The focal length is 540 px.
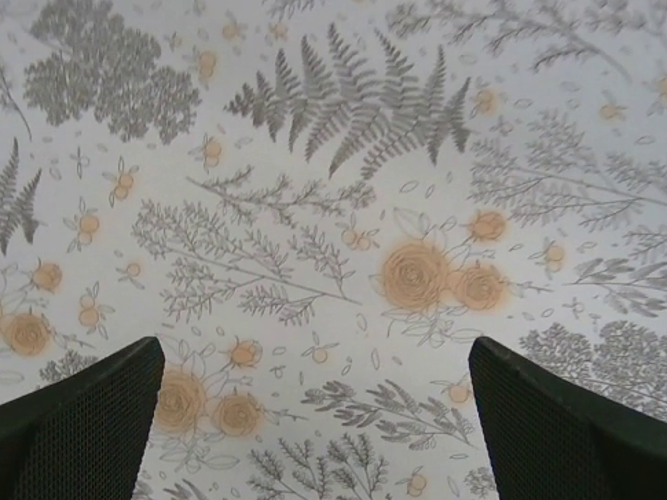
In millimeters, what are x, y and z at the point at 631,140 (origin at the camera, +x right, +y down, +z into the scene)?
(188, -69, 348)

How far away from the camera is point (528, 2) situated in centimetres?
35.9

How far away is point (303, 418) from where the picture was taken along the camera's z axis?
0.332 metres

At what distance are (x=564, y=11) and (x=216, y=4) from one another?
0.743 ft

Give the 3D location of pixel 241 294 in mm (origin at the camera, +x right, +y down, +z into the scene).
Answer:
(-59, 29, 341)

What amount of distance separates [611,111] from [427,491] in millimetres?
265

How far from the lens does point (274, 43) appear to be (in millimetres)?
359

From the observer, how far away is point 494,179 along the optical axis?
347mm

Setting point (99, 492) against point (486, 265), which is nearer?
point (99, 492)

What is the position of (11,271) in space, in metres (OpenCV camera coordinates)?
(-0.211, 0.014, 0.346)

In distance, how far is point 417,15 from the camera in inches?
14.16

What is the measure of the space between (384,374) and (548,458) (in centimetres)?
23.9

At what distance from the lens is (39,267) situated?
1.134 ft

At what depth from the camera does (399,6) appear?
36.1 cm

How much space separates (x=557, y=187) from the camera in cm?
34.5

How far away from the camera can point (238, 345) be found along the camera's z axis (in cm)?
33.8

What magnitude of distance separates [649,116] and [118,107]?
34.2 cm

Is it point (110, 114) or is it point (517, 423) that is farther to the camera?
point (110, 114)

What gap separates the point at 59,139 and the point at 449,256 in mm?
265
